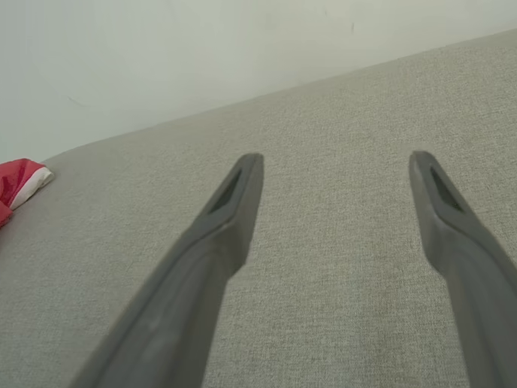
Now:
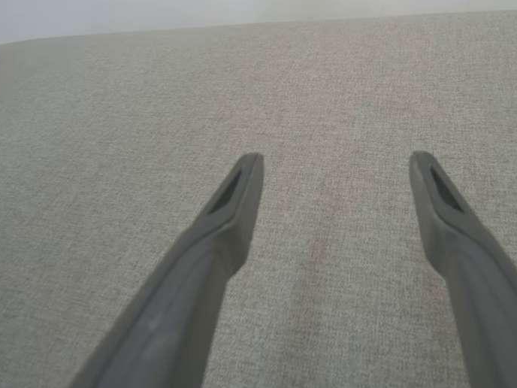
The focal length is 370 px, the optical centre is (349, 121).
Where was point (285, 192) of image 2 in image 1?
[296, 207]
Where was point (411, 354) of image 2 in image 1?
[382, 278]
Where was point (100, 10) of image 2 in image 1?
[129, 110]
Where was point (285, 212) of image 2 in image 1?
[298, 219]
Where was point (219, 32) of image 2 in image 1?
[231, 110]
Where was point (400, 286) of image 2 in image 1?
[373, 244]
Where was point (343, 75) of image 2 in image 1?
[325, 123]
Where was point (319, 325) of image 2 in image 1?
[328, 276]
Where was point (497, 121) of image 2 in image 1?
[428, 132]
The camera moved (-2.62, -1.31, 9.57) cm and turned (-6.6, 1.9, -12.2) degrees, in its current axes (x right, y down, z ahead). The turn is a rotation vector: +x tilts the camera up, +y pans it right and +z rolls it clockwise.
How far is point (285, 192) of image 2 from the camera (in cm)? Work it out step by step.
Match in image 1: (296, 207)
Lens distortion: small
Without the rotation = (296, 207) rotated by (6.6, -1.9, 12.2) degrees = (272, 150)
Parallax in y = 150 - 192 = -42 px
Pixels from centre = 150 - 121 = 29 px
Depth = (focal length * move down - pixels from centre * move ahead) / parallax = (370 * (-1.31) - 29 * 9.57) / (-42) = (-484.7 - 277.53) / (-42) = -762.23 / (-42) = 18.1 cm
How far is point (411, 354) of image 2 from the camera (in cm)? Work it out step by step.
Match in image 1: (382, 278)
Lens distortion: small
Without the rotation = (382, 278) rotated by (6.6, -1.9, 12.2) degrees = (341, 232)
Parallax in y = 232 - 354 = -122 px
Pixels from centre = 232 - 121 = 111 px
Depth = (focal length * move down - pixels from centre * move ahead) / parallax = (370 * (-1.31) - 111 * 9.57) / (-122) = (-484.7 - 1062.27) / (-122) = -1546.97 / (-122) = 12.7 cm
